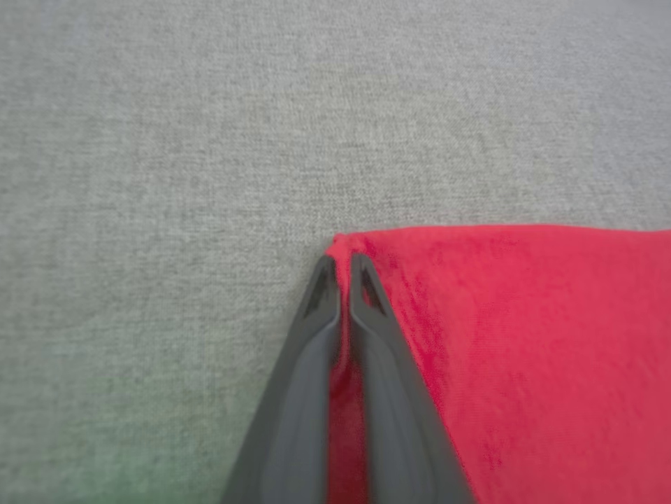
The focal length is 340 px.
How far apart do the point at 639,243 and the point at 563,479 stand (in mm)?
83

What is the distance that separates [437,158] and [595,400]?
0.085 m

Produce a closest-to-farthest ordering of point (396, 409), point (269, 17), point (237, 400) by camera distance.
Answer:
1. point (396, 409)
2. point (237, 400)
3. point (269, 17)

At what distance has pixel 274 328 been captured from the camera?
90 millimetres

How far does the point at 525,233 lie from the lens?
0.108 meters

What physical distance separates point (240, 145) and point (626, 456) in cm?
14.0

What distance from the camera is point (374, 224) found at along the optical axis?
103mm

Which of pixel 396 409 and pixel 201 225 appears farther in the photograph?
pixel 201 225

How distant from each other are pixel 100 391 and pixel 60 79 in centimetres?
9.8

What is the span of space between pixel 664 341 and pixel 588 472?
5.0 centimetres

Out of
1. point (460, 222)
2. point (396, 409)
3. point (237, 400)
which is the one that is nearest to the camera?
point (396, 409)

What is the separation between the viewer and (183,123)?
0.107m

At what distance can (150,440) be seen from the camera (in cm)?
7.9

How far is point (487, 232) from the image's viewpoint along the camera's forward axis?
0.106m

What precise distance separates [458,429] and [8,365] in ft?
0.354

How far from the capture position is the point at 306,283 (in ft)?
0.310

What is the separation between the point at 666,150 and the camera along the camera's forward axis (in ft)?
0.436

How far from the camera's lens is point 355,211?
0.103 meters

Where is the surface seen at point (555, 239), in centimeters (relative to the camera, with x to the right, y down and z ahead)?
(7.2, -0.4, 10.9)

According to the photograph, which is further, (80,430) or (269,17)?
(269,17)

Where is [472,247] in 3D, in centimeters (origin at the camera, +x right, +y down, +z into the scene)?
(4.2, -0.1, 10.4)

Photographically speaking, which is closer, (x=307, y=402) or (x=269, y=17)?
(x=307, y=402)

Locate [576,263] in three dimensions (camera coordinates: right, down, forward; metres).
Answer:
(0.078, 0.004, 0.106)
